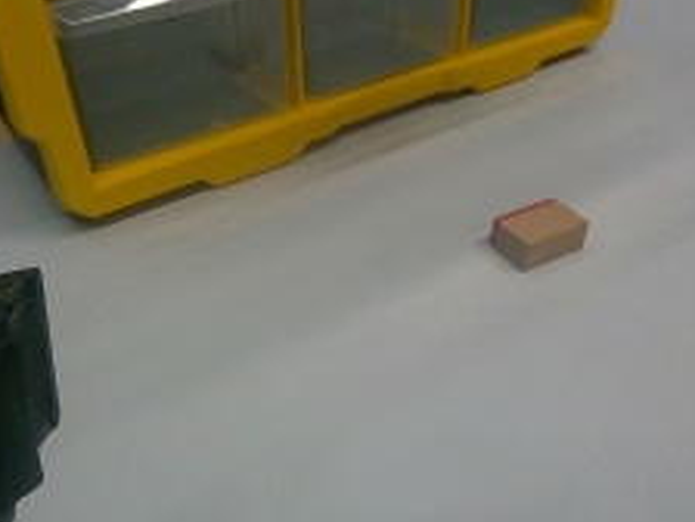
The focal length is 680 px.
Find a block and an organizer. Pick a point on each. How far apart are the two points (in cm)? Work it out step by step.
Block: pixel (541, 234), depth: about 29.3 cm
Organizer: pixel (286, 54), depth: about 35.1 cm
Difference in the image plane: about 15.0 cm
Depth difference = 35.1 - 29.3 = 5.8 cm
Straight-line distance = sqrt(difference in the image plane^2 + depth difference^2) = sqrt(15.0^2 + 5.8^2) = 16.1 cm
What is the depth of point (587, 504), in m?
0.209
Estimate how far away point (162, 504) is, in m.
0.216
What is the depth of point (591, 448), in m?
0.225
